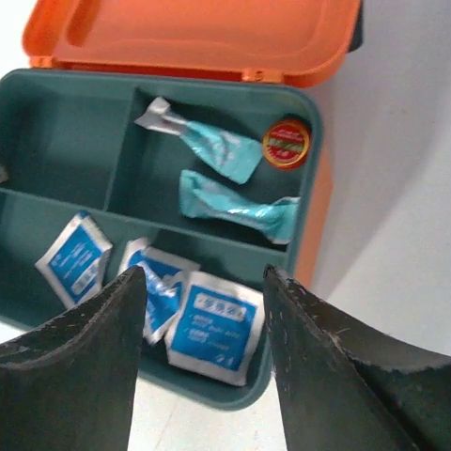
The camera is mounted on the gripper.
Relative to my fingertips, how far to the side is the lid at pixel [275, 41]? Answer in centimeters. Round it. 4 cm to the right.
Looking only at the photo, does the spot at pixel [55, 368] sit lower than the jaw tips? Yes.
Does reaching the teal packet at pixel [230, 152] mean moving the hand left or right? Right.
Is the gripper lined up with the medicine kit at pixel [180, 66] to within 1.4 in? Yes.
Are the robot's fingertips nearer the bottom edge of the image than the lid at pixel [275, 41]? Yes.
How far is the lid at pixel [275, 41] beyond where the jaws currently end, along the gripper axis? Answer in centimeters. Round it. 14 cm.
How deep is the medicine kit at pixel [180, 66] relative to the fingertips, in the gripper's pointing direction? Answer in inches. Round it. 5 in.
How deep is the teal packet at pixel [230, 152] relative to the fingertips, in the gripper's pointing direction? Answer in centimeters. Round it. 9 cm.
